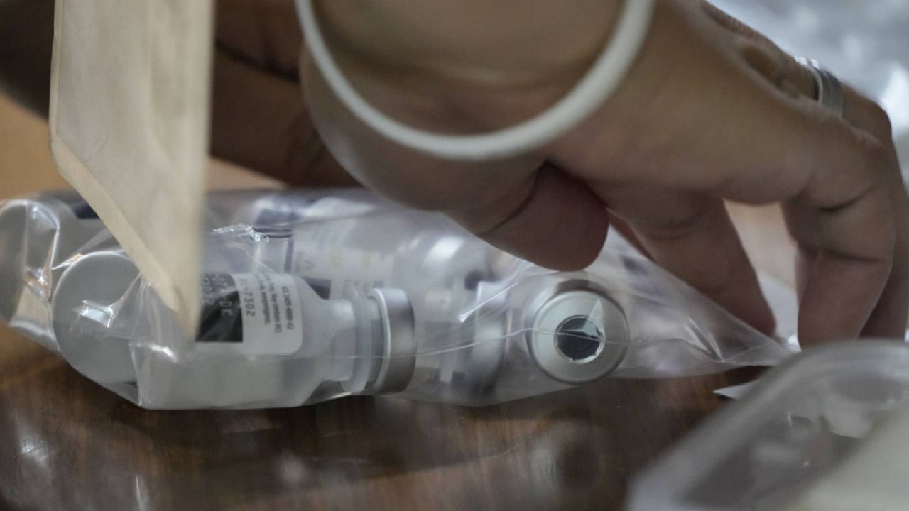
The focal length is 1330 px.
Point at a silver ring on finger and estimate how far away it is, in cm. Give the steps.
Pixel: (824, 86)
Edges: (804, 57), (841, 116)
Size in pixels = √((841 − 804)² + (116 − 57)²) = 70 px
Physical size ≈ 1.3 cm
Distance = focal length × physical size ÷ size in pixels = 1330 × 1.3 ÷ 70 = 24.7 cm
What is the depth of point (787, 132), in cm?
20.7
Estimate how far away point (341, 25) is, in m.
0.181
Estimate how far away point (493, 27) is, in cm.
17.8
